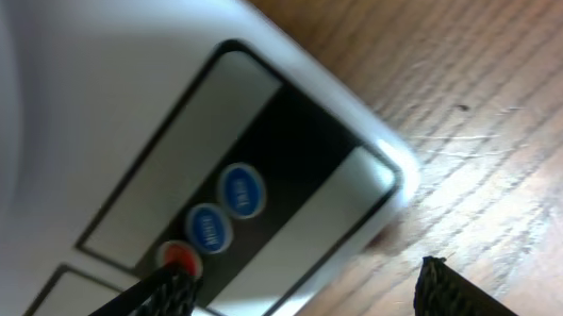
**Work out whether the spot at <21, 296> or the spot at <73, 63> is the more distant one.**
spot at <21, 296>

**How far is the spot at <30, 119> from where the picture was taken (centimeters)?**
7.8

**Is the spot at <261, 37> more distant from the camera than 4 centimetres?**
Yes

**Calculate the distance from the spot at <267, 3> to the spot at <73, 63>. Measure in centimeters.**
4.7

